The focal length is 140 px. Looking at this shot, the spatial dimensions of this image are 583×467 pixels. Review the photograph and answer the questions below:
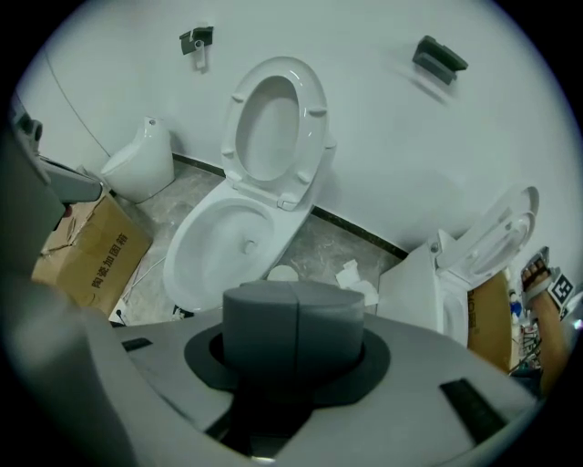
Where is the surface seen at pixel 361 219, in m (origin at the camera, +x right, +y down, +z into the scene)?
(0.482, -0.094, 0.868)

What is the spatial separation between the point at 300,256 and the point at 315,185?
0.492 metres

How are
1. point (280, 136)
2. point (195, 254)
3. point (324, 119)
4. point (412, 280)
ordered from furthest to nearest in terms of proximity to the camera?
point (412, 280) > point (195, 254) > point (280, 136) > point (324, 119)

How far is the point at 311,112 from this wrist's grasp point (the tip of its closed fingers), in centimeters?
40.5

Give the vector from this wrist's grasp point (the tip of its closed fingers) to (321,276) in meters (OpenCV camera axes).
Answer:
(0.191, 0.204, 0.673)

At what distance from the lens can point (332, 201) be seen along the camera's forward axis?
86.1 cm

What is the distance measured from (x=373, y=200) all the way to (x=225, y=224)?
0.811 meters

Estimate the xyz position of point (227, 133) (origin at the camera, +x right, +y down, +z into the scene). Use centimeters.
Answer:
(-21.3, -33.9, 38.4)

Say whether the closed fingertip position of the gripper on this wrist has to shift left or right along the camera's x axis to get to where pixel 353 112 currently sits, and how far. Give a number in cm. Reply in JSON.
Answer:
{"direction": "right", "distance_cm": 28.2}

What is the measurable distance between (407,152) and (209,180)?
1.411 meters

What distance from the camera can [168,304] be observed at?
559 millimetres

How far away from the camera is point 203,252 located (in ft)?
1.579

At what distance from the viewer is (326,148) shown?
37.0 centimetres

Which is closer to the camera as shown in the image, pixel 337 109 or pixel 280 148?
pixel 280 148

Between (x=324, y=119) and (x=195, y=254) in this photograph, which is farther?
(x=195, y=254)

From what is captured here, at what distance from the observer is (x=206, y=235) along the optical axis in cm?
49.8

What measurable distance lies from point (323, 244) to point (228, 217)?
61.1 centimetres

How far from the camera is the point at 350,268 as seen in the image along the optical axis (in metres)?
0.817

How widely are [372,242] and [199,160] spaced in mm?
1675

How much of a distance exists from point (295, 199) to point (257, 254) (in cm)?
30.5

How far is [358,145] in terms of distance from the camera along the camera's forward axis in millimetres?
549

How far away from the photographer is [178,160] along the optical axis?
118.8cm

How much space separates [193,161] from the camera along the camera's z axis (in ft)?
3.671

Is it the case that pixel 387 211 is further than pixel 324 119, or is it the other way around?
pixel 387 211

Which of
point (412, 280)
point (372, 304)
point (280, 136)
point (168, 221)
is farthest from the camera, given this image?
point (168, 221)

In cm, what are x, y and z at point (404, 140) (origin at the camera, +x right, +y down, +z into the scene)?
(50.3, -40.4, 42.8)

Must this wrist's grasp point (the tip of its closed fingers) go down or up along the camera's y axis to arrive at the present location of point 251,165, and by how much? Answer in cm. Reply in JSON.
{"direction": "up", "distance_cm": 29.4}
